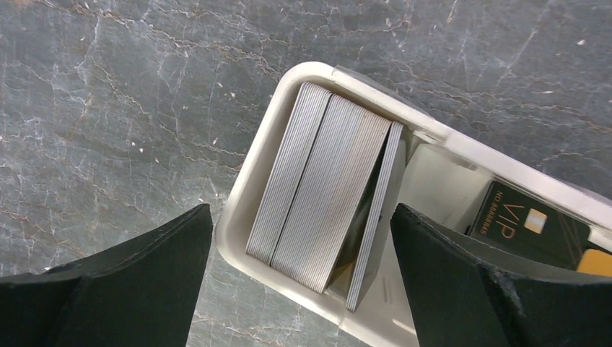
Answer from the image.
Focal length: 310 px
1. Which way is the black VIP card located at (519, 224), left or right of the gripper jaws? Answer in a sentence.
To reach the black VIP card located at (519, 224), the hand has to go right.
